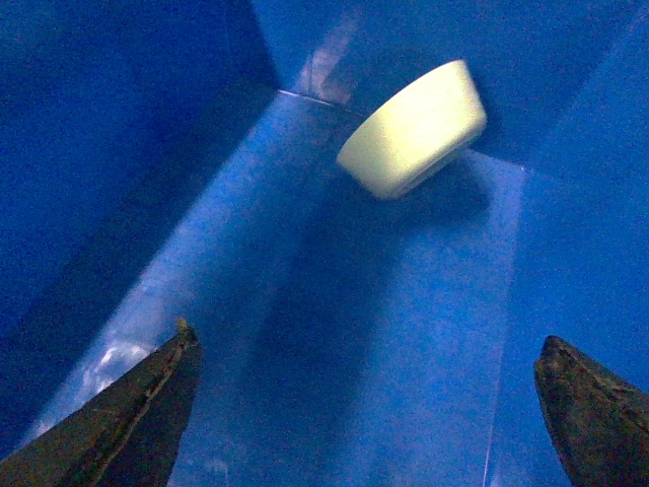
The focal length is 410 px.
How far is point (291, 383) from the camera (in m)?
0.253
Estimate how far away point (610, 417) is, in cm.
7.5
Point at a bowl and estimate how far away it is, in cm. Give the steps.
Location: (415, 128)
Edges: (356, 179), (474, 87)
Size in pixels = sqrt((474 - 356)^2 + (179 - 87)^2) = 150 px
Actual size: about 10.6 cm
Depth = focal length * actual size / size in pixels = 410 * 10.6 / 150 = 29.0 cm
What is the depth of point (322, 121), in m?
0.380
